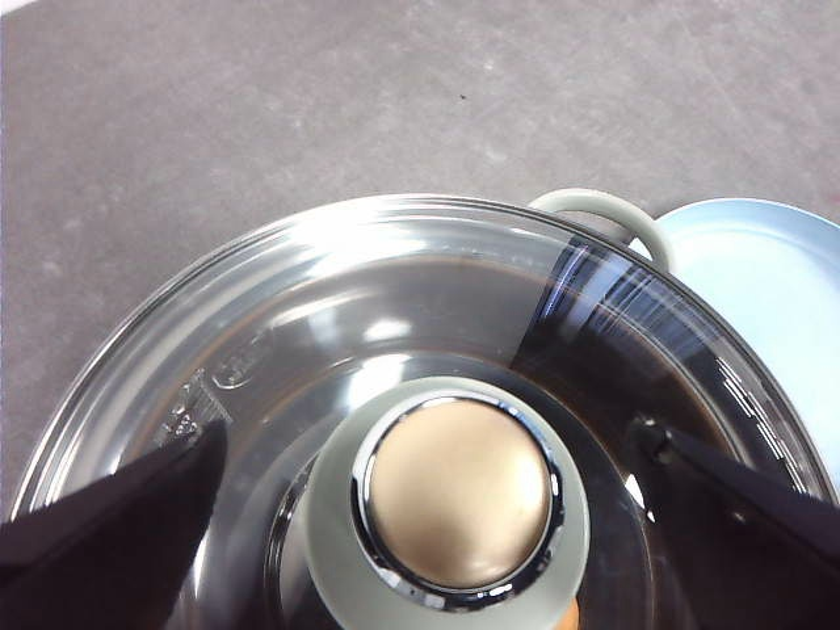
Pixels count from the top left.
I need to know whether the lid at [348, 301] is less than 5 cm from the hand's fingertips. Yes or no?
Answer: No
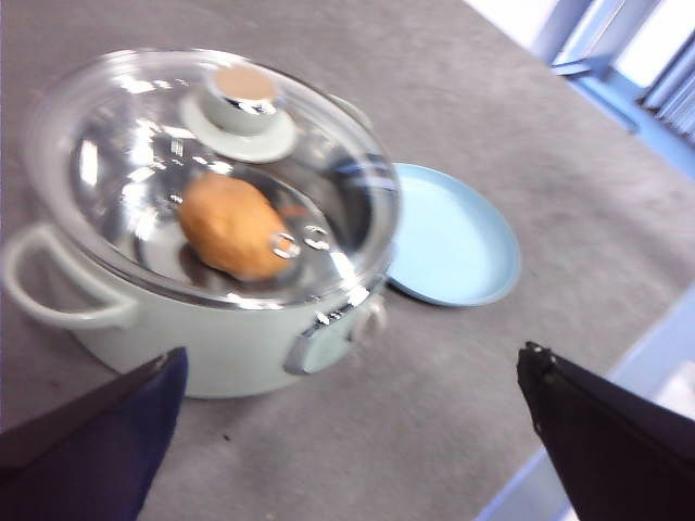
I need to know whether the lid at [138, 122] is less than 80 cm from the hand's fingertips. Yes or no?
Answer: Yes
